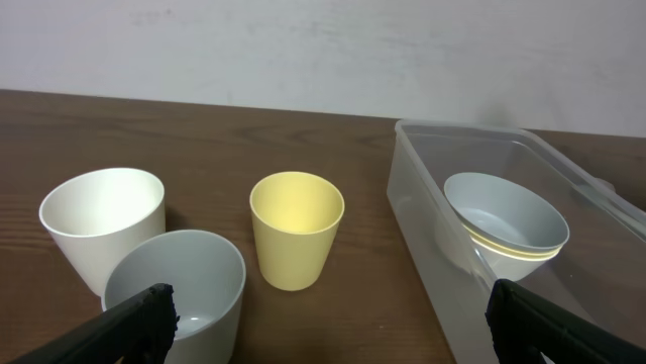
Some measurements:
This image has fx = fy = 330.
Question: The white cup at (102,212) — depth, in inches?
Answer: Approx. 10.5 in.

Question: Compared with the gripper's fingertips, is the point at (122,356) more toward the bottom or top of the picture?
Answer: Bottom.

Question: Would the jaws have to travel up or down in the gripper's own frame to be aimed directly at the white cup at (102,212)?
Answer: Down.

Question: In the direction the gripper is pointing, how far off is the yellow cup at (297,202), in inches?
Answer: Approx. 7.6 in.

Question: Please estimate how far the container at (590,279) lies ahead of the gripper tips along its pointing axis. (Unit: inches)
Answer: Approx. 6.8 in.

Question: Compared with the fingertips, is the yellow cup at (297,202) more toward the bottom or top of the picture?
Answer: Top.

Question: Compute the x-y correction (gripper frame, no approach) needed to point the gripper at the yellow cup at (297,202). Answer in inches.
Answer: 1.0 in to the left; 3.0 in down.

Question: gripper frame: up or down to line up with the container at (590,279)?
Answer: Down.

